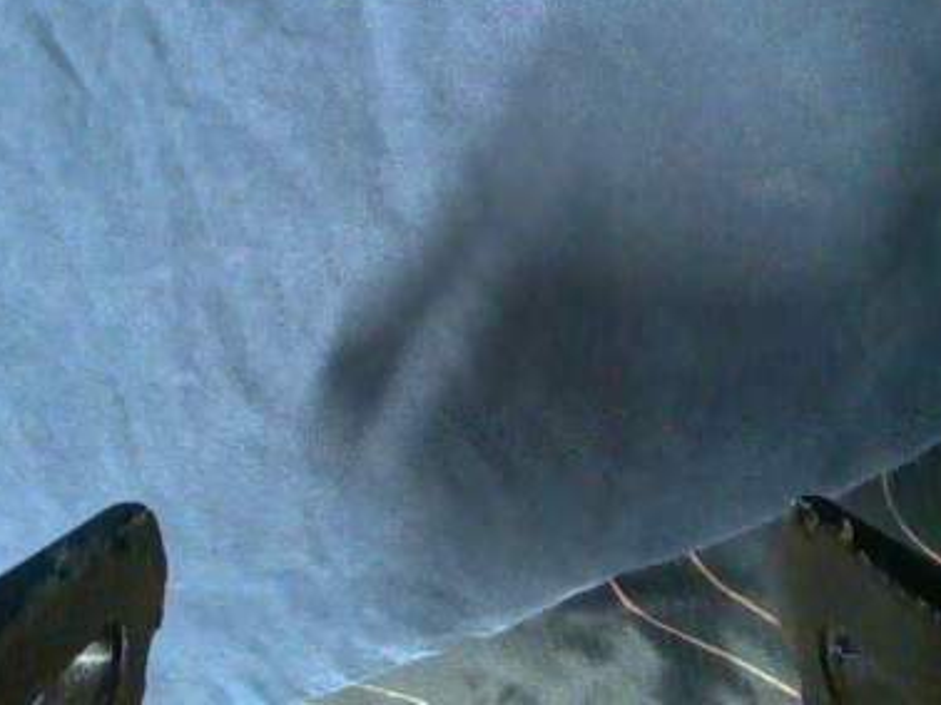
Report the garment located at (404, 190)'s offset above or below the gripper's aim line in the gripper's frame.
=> 2.7 centimeters up.
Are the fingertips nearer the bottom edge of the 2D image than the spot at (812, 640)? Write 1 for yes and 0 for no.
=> 0.
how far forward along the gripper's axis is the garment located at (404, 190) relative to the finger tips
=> About 4.5 centimeters.
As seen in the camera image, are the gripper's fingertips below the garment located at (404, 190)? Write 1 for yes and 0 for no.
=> 1.
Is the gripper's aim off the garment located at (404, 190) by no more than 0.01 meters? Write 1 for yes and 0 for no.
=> 0
